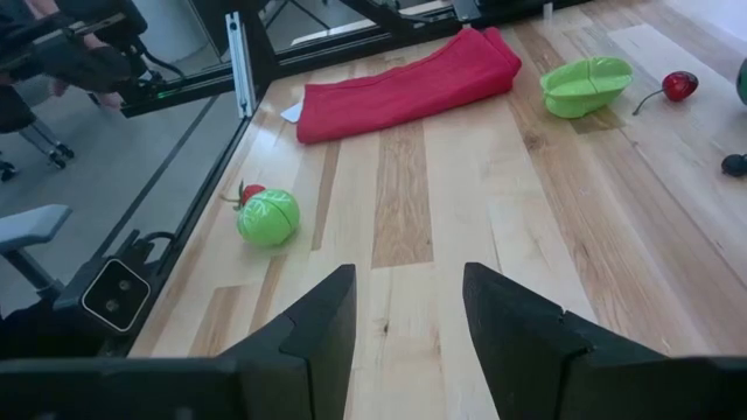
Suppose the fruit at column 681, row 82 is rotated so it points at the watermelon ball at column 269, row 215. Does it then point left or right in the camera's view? Left
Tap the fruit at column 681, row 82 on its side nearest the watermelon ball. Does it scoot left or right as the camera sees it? Right
